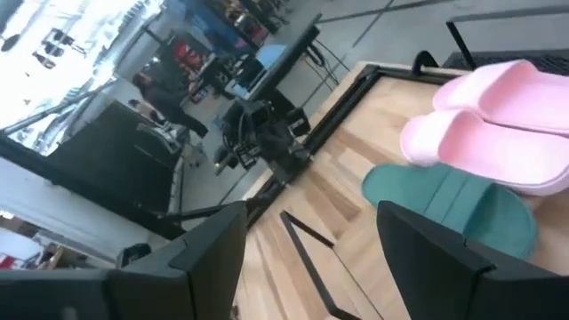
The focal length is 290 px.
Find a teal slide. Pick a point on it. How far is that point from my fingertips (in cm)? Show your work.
Where the fingertips would meet: at (313, 210), depth ~ 10.9 cm
Teal slide: at (457, 198), depth ~ 36.0 cm
Forward = object depth - fingertip depth = 36.0 - 10.9 = 25.1 cm
Right of the fingertips ~ 20.6 cm
Down from the fingertips ~ 2.8 cm
Straight-line distance = sqrt(forward**2 + right**2 + down**2) = sqrt(25.1**2 + 20.6**2 + 2.8**2) = 32.6 cm
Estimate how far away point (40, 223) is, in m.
3.538
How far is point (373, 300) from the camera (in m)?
0.427
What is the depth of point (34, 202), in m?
3.539
